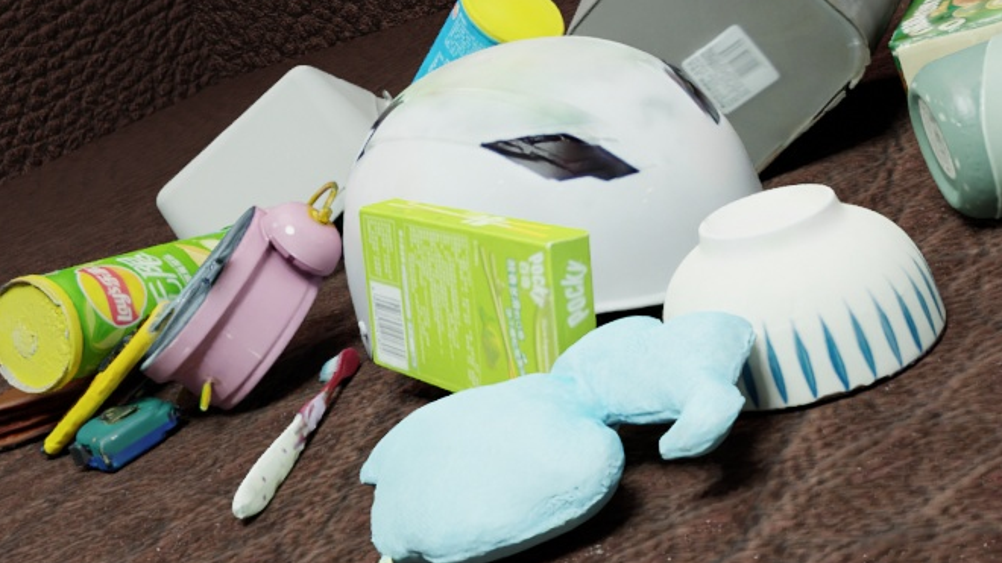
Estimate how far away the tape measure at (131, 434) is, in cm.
81.1
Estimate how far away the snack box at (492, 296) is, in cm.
65.8
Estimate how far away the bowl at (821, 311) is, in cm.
59.1
